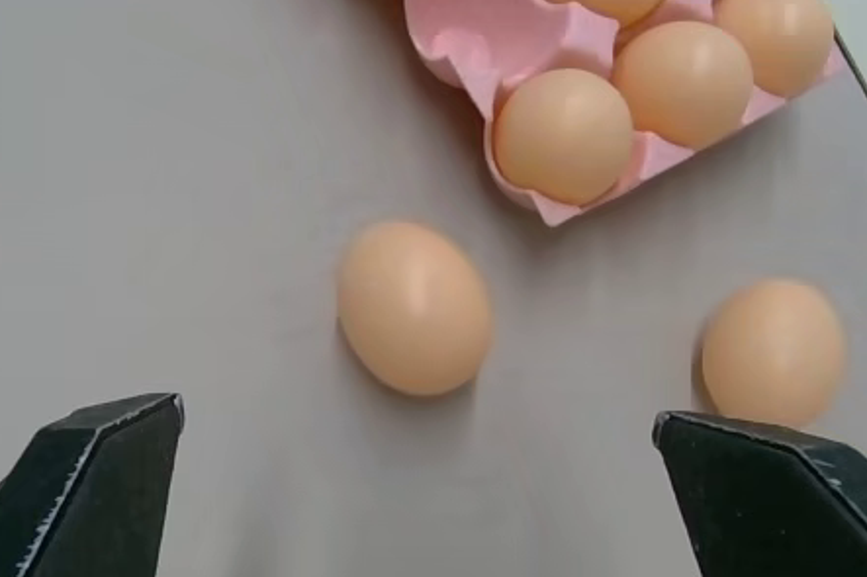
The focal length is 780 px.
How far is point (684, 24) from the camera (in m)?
0.230
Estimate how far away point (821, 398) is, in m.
0.215
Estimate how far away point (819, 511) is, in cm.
7.0
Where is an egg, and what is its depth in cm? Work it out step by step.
Location: (413, 306)
Opposite edges: (414, 223), (414, 394)
Size in the image = 394 - 223 = 171 px
True size ~ 4.4 cm
Depth = focal length * true size / size in the image = 780 * 4.4 / 171 = 20.1 cm
